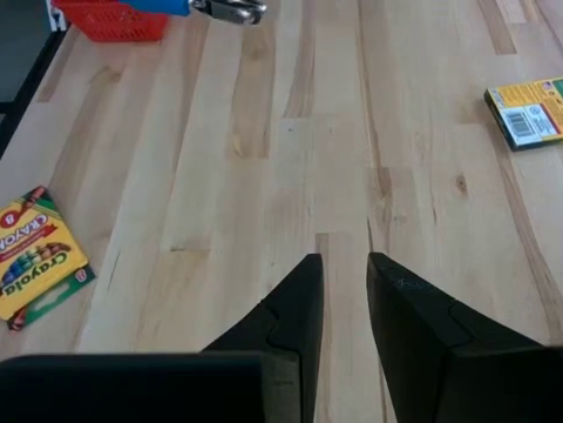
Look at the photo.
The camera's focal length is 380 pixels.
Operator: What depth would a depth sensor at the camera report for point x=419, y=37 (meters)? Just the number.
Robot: 0.426
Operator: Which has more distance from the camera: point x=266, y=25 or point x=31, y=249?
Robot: point x=266, y=25
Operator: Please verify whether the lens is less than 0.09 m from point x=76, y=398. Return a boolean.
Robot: True
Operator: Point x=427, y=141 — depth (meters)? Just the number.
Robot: 0.352
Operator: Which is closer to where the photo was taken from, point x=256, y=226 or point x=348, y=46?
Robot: point x=256, y=226
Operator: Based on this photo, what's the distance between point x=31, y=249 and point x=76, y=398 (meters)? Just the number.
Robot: 0.355
